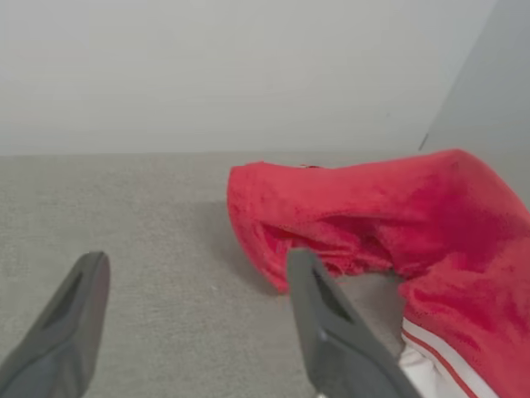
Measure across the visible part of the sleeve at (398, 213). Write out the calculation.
Real span ≈ 18.0 cm
Edge pixels: (234, 230), (520, 201)
Span in pixels = √((520 - 234)² + (230 - 201)²) = 287 px
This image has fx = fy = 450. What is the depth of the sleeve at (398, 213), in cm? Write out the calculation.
Distance from the camera = focal length · real span / span in pixels = 450 · 18.0 / 287 = 28.2 cm
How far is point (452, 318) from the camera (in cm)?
26.3
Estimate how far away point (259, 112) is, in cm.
64.8
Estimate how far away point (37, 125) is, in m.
0.55
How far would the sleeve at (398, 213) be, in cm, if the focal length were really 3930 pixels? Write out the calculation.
Distance from the camera = focal length · real span / span in pixels = 3930 · 18.0 / 287 = 246.5 cm
